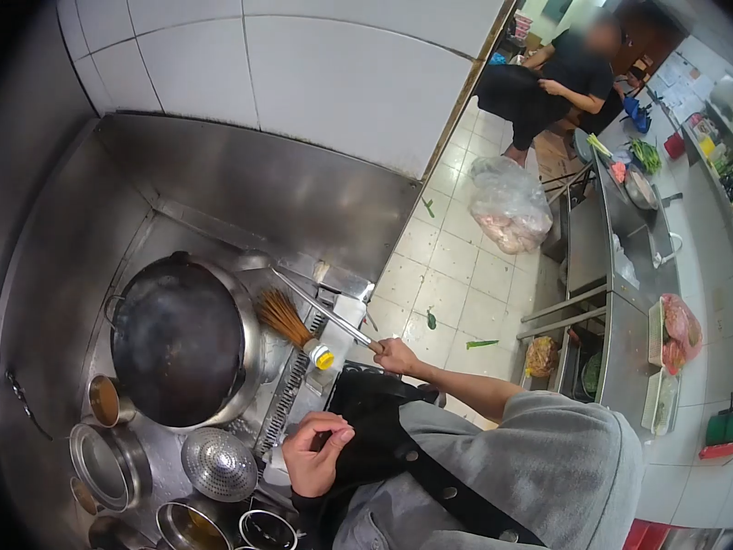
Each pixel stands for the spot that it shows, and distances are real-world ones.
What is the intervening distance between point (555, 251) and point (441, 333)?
1124mm

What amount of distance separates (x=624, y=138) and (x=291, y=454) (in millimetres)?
3332

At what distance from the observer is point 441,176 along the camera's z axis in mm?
2077

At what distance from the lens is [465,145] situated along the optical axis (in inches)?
89.48

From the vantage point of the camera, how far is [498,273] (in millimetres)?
1788

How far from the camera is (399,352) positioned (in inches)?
25.26

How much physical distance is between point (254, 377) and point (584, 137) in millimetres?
2561

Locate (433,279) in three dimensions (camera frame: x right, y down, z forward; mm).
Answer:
(416, 26, 1732)

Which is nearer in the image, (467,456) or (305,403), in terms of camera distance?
(467,456)

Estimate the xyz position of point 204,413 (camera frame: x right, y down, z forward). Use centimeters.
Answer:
(-48.6, 40.1, 65.8)

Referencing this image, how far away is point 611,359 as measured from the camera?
2.470 ft

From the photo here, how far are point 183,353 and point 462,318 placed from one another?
1.505 m

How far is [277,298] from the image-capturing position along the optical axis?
0.797 m

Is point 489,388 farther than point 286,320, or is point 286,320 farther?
point 286,320

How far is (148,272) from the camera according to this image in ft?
2.219

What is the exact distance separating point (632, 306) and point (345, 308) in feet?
4.192

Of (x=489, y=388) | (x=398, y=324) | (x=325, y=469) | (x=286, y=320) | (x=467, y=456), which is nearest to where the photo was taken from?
(x=467, y=456)

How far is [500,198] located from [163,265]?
186.4 cm

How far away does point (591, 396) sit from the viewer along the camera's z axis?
92.3cm

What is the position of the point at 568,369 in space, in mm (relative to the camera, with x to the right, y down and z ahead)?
(980, 458, 1058)

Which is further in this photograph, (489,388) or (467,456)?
(489,388)

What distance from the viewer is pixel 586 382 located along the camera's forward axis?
965 mm

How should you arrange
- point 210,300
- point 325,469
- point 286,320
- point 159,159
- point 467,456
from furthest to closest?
point 159,159
point 286,320
point 210,300
point 325,469
point 467,456
